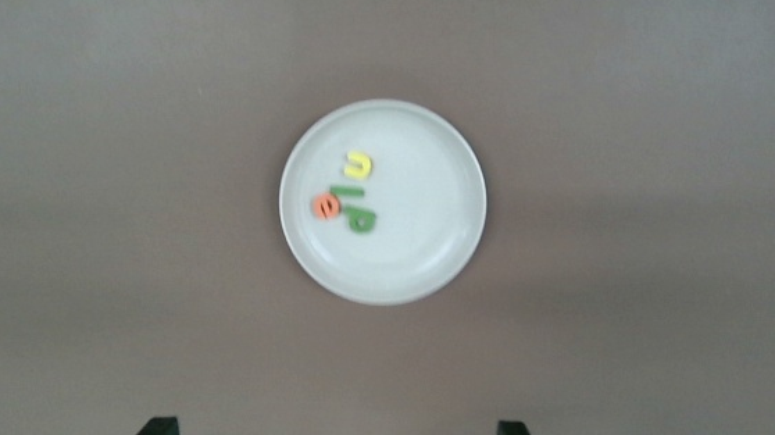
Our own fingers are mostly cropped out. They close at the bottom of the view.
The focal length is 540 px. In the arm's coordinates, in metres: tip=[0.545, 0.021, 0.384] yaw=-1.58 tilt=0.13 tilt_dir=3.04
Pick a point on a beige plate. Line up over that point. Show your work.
Beige plate: at (382, 202)
Spot straight below the gripper: (367, 203)
Offset right in the image ≈ 0.015 m
Offset up in the image ≈ 0.001 m
Image right, in the arm's axes = (cos(yaw), sin(yaw)) = (cos(-1.58), sin(-1.58)) = (-0.009, -1.000)
Image up, in the arm's axes = (-sin(yaw), cos(yaw)) = (1.000, -0.009)
Move = offset right × image right + offset up × image up = 0.015 × (-0.009, -1.000) + 0.001 × (1.000, -0.009) = (0.001, -0.015) m
New position = tip + move = (0.545, 0.021) + (0.001, -0.015) = (0.546, 0.006) m
Distance to move = √(0.001² + (-0.015)²) = 0.015 m
Lined up before the move (within 0.02 m)? 0.015 < 0.02, so yes
